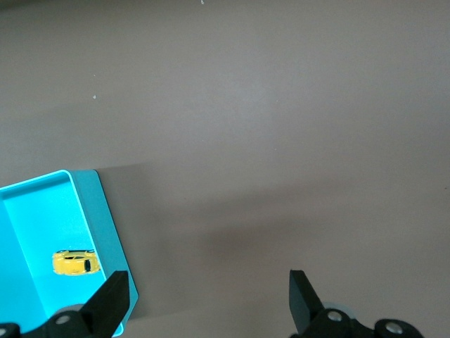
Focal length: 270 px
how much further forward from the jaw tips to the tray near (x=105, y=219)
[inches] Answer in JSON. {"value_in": 14.7}
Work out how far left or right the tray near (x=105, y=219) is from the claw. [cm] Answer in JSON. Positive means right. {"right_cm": -23.5}
